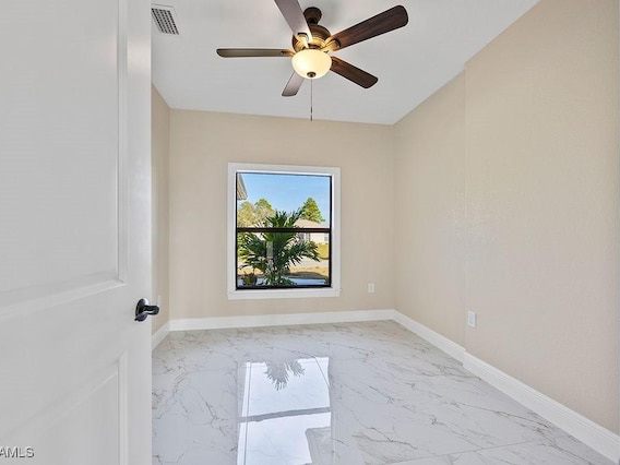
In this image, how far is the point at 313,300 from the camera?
12.8 ft

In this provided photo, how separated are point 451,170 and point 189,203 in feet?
9.20

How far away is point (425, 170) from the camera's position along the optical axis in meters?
3.40

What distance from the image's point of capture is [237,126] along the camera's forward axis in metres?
3.73

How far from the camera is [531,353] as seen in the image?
6.68 ft

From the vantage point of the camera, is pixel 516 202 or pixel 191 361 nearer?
pixel 516 202

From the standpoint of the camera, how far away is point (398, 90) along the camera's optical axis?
124 inches

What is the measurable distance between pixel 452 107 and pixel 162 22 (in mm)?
2474

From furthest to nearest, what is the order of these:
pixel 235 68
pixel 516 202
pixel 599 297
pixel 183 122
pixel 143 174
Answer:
pixel 183 122 > pixel 235 68 > pixel 516 202 > pixel 599 297 > pixel 143 174

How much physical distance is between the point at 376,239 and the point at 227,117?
2360 mm

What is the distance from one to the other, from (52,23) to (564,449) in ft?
8.55

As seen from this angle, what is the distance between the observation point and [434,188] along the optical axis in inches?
127

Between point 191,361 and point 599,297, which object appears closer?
point 599,297

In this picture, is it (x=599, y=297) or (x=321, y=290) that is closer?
(x=599, y=297)

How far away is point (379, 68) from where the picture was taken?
108 inches

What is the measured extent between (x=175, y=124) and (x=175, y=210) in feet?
3.19

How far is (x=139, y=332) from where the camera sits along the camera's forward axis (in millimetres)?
950

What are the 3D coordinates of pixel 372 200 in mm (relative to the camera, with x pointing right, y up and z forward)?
(808, 416, 4079)

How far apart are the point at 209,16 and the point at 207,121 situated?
1.65 m

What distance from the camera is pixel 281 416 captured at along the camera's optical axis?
193cm

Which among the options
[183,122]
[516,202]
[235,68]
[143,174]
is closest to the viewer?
[143,174]

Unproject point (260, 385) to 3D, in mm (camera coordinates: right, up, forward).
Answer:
(-366, -1126, 2313)

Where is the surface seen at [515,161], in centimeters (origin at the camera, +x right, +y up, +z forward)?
(139, 49, 215)
